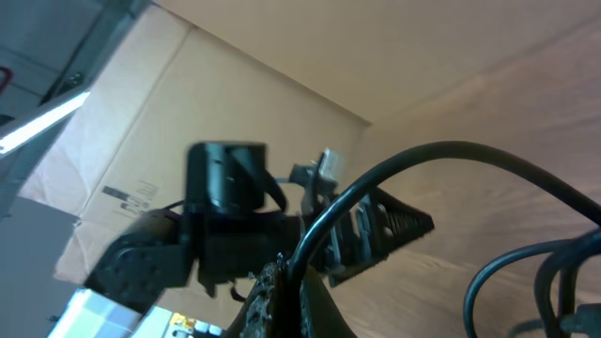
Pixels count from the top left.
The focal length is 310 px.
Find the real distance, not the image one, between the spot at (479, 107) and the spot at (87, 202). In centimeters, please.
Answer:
97.0
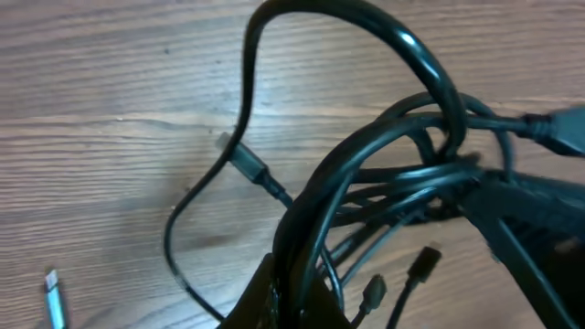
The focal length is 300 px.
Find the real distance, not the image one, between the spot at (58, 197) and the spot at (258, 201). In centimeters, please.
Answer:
16.4
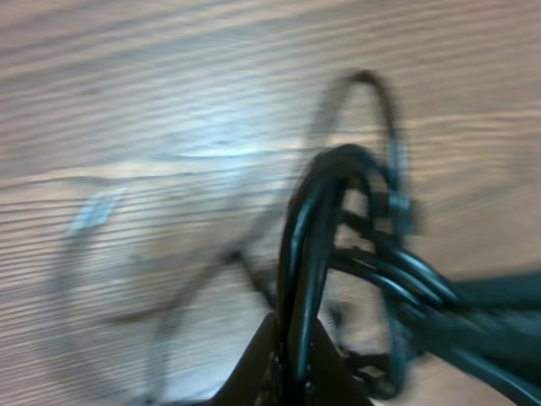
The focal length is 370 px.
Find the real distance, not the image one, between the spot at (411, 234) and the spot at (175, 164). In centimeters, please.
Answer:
20.8
